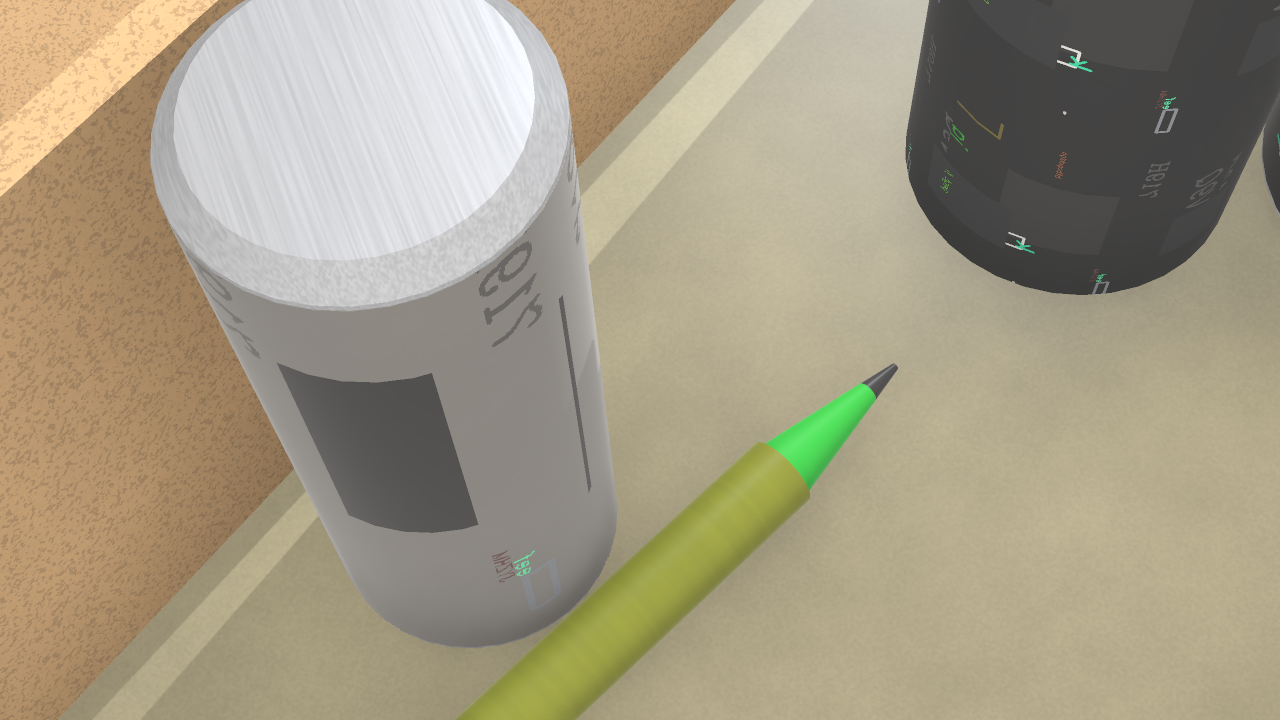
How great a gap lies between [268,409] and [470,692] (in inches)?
3.49

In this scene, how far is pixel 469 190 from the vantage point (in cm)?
20.9

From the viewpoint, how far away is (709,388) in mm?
345

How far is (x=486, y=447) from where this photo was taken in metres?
0.248

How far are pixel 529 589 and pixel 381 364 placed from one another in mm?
90

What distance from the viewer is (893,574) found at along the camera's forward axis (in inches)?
12.82

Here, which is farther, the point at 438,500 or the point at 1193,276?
the point at 1193,276

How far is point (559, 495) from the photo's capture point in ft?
0.911

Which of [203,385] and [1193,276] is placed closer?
[203,385]

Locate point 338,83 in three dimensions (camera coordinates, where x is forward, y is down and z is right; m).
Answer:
(0.217, -0.035, -0.038)

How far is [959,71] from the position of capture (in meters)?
0.311

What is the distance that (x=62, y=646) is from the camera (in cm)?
30.5

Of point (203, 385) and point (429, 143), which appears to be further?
point (203, 385)

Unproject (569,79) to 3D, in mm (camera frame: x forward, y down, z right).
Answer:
(345, -56, -14)

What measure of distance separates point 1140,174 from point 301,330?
164mm

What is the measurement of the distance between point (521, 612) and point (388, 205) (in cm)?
11.7

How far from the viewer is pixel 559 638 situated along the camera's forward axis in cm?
30.8
